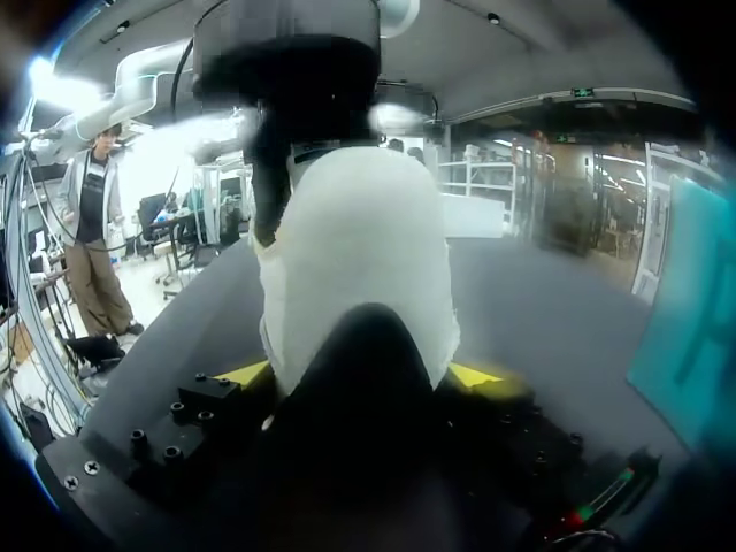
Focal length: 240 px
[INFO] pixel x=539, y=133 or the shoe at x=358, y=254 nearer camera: the shoe at x=358, y=254
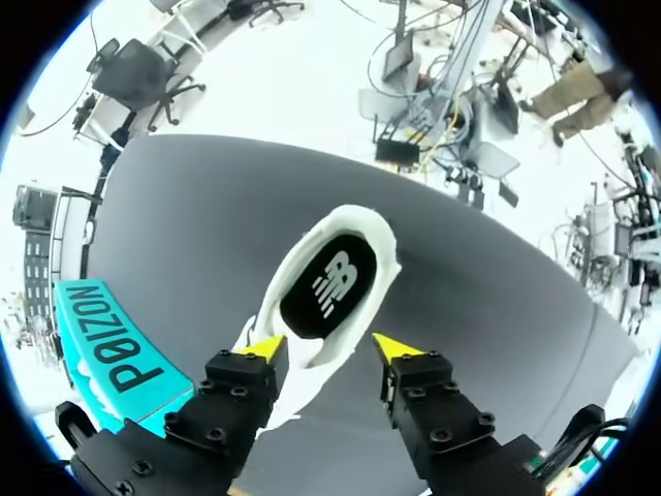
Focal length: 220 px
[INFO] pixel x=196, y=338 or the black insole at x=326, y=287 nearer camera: the black insole at x=326, y=287
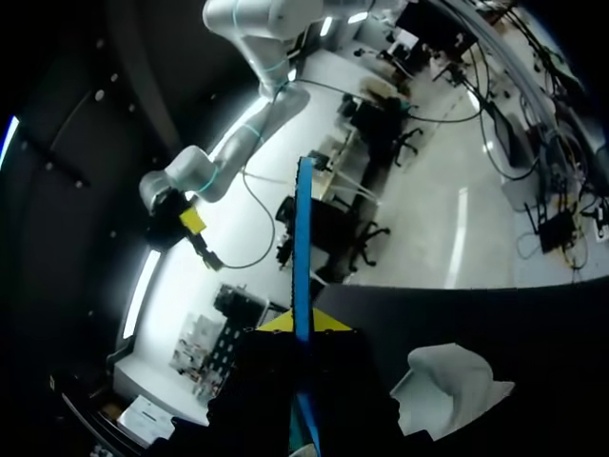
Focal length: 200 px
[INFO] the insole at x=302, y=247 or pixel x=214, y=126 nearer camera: the insole at x=302, y=247
